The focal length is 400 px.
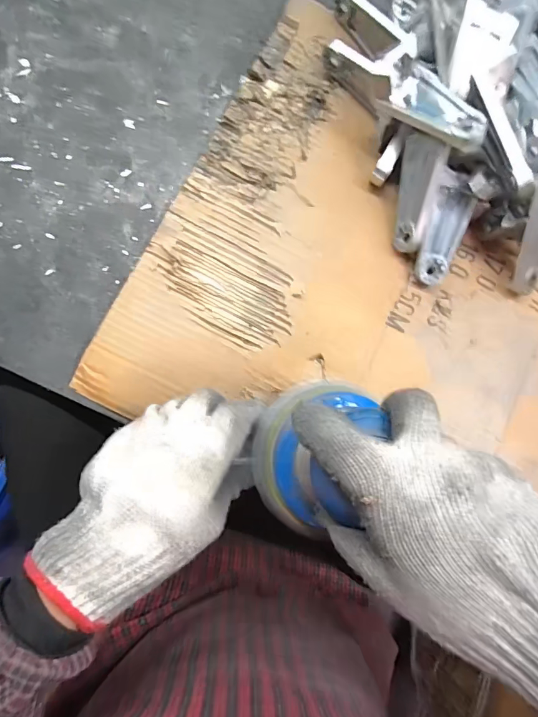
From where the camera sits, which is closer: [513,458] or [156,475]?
[156,475]

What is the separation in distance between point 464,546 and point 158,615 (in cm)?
30.9

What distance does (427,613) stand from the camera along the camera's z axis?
19.4 cm

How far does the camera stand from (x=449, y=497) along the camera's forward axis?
0.658 feet

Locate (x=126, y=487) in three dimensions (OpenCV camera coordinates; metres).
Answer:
(-0.084, 0.076, 0.239)

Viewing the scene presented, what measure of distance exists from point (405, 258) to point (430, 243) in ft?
0.08

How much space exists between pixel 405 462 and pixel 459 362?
187 millimetres

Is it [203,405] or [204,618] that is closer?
[203,405]

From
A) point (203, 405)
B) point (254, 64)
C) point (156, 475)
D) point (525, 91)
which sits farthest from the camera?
point (254, 64)

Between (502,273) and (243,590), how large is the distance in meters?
0.39

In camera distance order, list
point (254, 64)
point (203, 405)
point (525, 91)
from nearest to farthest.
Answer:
point (203, 405) → point (525, 91) → point (254, 64)

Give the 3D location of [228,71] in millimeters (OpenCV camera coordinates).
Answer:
(-37, -264, 382)

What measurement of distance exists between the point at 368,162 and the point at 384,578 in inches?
13.30

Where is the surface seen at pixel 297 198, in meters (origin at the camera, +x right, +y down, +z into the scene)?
(0.026, -0.143, 0.366)

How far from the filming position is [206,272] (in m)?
0.35

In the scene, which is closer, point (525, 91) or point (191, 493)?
point (191, 493)

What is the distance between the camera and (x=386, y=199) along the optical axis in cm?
37.2

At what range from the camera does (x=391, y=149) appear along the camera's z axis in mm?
352

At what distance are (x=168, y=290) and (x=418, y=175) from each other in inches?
9.12

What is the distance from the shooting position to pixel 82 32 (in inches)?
14.71

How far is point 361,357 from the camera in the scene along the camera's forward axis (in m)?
0.35

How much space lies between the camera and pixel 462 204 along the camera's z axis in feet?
1.12

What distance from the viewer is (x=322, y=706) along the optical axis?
0.24m
